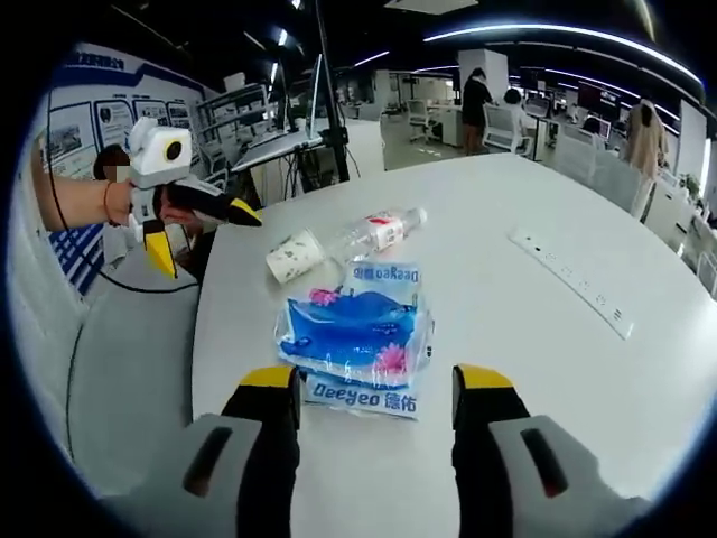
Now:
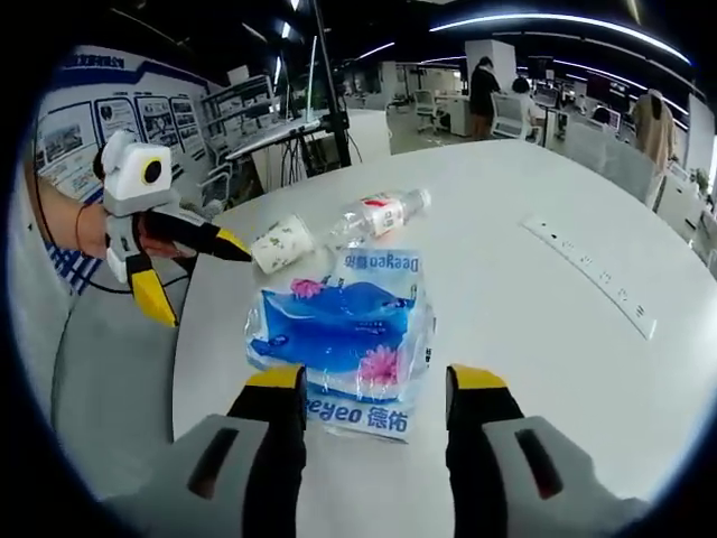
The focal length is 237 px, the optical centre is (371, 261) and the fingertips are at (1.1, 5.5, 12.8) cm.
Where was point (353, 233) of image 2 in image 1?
[359, 248]
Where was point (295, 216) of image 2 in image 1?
[306, 232]
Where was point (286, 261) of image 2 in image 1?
[298, 272]
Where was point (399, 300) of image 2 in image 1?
[404, 307]
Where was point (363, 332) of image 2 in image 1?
[377, 332]
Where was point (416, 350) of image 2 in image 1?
[421, 347]
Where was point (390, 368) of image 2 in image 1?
[400, 361]
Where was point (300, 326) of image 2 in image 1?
[323, 329]
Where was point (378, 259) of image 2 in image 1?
[383, 271]
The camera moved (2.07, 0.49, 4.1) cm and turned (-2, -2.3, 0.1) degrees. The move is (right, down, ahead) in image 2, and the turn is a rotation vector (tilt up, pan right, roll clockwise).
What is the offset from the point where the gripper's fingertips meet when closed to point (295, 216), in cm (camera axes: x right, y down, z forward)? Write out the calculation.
Match in image 1: (306, 232)
Lens distortion: too large to triangulate
Depth by eye ≈ 31.3 cm
Right of the camera ≈ -10.7 cm
Down from the camera ≈ -6.2 cm
Offset = (right, down, depth) − fingertips = (-10.7, -6.2, 31.3) − (1.1, 5.5, 12.8) = (-11.8, -11.7, 18.5) cm
Between the fingers? no
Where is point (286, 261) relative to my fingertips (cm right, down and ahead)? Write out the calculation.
Match in image 1: (298, 272)
Lens distortion: too large to triangulate
Depth by eye ≈ 31.3 cm
Right of the camera ≈ -11.9 cm
Down from the camera ≈ 0.0 cm
Offset = (right, down, depth) − fingertips = (-11.9, 0.0, 31.3) − (1.1, 5.5, 12.8) = (-13.0, -5.5, 18.5) cm
Between the fingers? no
